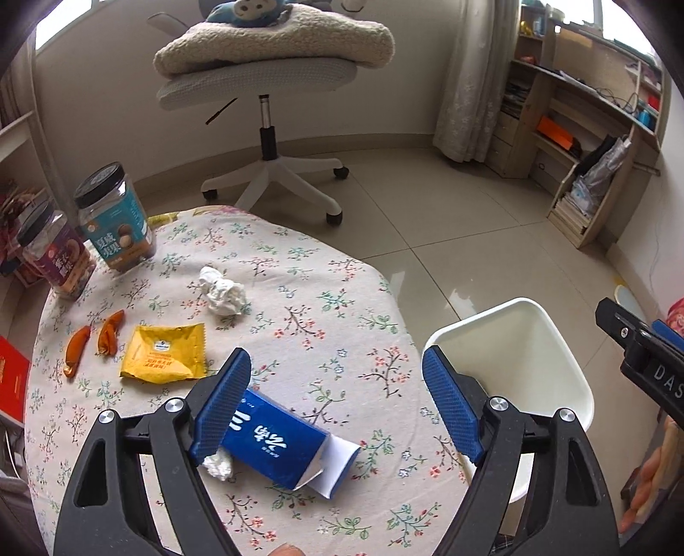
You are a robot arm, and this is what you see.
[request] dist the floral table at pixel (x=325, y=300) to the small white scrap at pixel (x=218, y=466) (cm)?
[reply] ~21.5 centimetres
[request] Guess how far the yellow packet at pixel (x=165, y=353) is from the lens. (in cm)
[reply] ~24.6 centimetres
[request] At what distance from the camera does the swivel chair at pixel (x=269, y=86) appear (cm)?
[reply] ~42.7 centimetres
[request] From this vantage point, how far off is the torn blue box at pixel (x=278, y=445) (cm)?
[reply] ~17.1 centimetres
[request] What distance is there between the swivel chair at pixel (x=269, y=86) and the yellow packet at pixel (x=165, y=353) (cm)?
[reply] ~52.7 centimetres
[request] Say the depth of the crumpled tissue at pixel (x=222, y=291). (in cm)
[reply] ~27.7 centimetres
